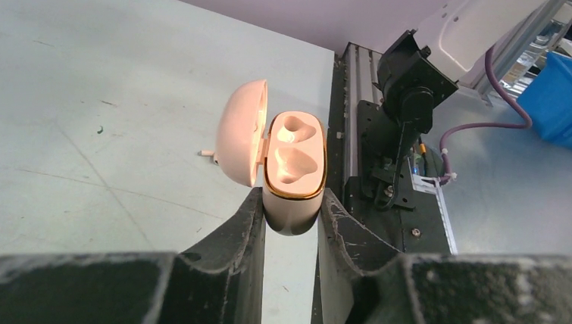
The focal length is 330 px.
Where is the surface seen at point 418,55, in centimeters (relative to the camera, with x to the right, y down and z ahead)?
(13.4, -10.8, 32.1)

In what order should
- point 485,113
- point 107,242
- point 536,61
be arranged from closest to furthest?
point 107,242
point 485,113
point 536,61

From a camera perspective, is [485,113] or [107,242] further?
[485,113]

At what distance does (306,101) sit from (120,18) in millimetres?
321

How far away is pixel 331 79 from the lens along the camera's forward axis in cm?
55.6

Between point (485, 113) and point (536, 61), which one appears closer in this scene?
point (485, 113)

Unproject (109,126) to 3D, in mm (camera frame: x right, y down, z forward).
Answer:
(-193, -40, 363)

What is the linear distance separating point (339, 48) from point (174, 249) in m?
0.546

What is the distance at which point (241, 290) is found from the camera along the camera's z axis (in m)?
0.069

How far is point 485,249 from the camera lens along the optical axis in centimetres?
37.5

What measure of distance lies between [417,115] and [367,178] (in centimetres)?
9.4

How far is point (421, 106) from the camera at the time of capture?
0.340 m

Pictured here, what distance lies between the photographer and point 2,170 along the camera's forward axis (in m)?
0.298

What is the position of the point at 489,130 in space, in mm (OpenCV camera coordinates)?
(372, -57, 572)

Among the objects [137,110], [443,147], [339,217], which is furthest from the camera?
[443,147]

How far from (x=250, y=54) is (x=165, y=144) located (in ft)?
0.814

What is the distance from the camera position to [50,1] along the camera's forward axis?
496 mm

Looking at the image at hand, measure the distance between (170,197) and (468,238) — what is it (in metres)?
0.340

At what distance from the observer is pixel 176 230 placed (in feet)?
0.984

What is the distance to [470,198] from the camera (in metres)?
0.431

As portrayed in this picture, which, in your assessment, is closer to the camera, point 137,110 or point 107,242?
point 107,242

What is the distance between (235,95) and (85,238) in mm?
234

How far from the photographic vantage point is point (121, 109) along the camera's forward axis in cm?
38.4
